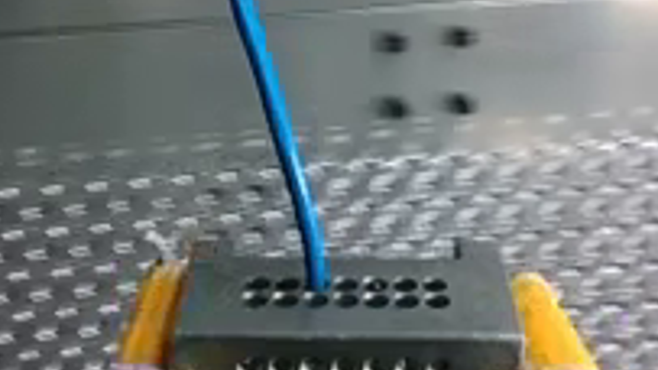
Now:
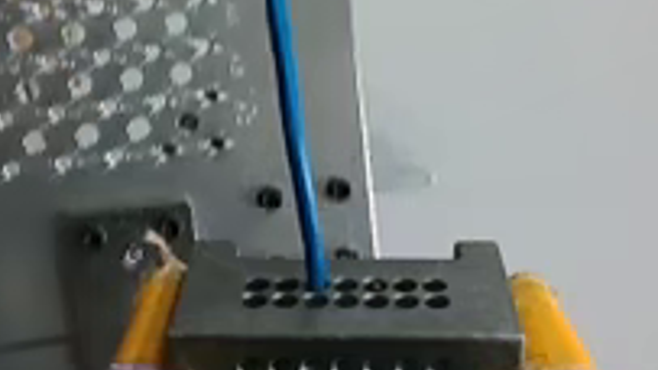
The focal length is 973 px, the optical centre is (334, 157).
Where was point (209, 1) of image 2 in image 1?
out of view
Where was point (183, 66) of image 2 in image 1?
out of view
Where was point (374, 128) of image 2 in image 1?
out of view
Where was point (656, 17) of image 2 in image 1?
out of view
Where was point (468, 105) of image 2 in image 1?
out of view
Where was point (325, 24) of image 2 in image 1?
out of view
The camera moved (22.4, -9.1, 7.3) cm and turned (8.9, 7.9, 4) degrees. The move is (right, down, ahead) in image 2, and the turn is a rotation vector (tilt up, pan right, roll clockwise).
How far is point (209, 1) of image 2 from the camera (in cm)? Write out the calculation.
Match in image 1: out of view, so can't triangulate
Estimated depth ≈ 39.3 cm
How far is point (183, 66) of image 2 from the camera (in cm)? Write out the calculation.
Match in image 1: out of view, so can't triangulate
Estimated depth ≈ 39.3 cm
